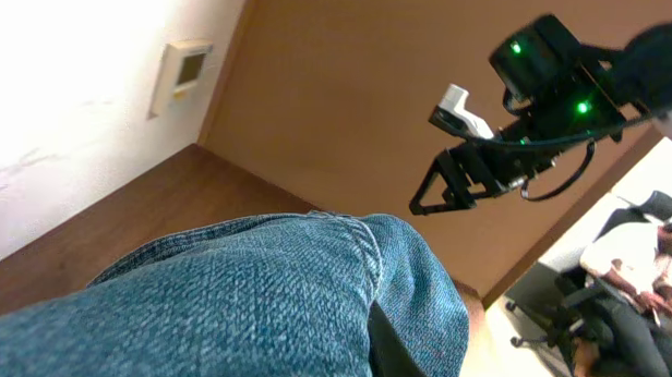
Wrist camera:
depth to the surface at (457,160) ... 37 centimetres
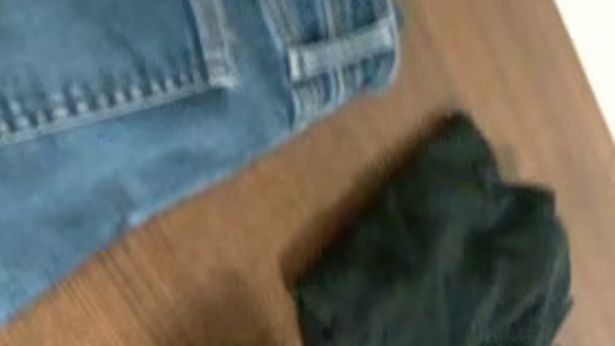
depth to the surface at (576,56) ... 58 centimetres
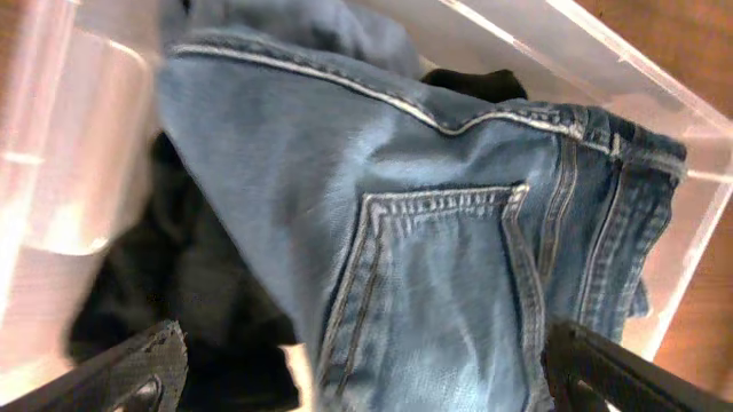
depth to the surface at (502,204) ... 21 centimetres
